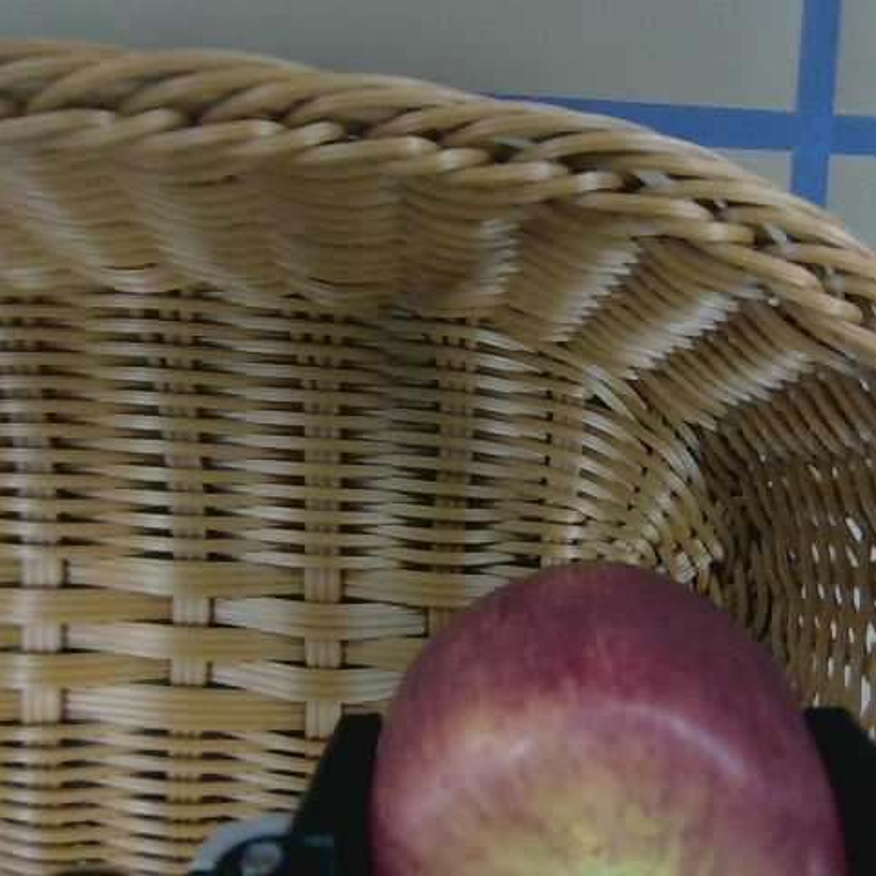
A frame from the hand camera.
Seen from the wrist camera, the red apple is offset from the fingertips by 0.1 in to the left.
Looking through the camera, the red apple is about 4.7 in away.
